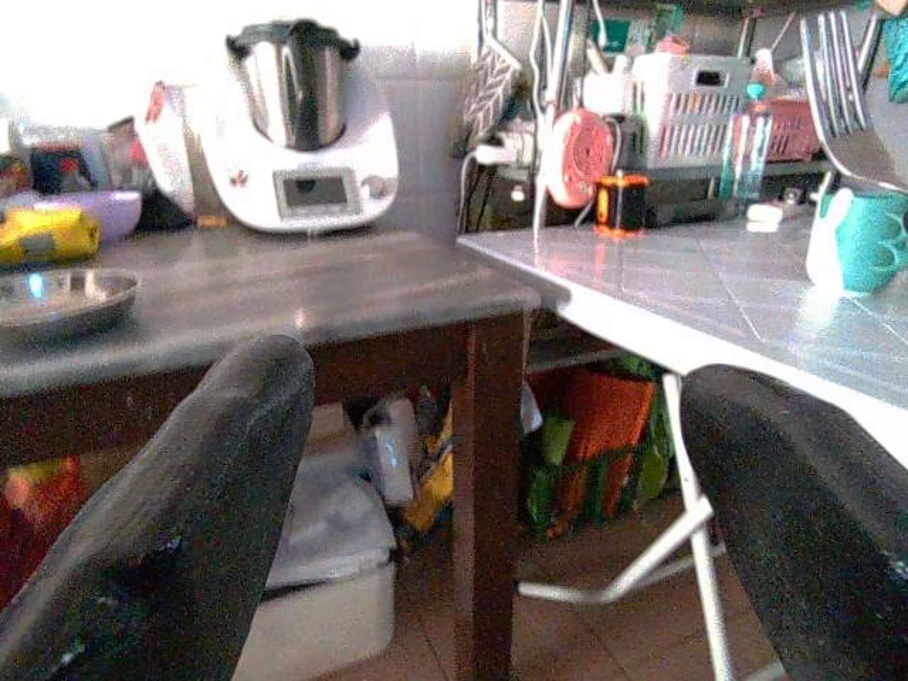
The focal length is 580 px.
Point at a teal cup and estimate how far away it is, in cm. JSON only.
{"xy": [871, 234], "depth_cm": 53.2}
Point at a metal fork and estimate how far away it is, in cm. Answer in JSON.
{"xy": [825, 84], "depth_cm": 118.6}
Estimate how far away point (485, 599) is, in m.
0.76
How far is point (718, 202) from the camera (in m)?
0.97
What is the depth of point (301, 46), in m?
0.82
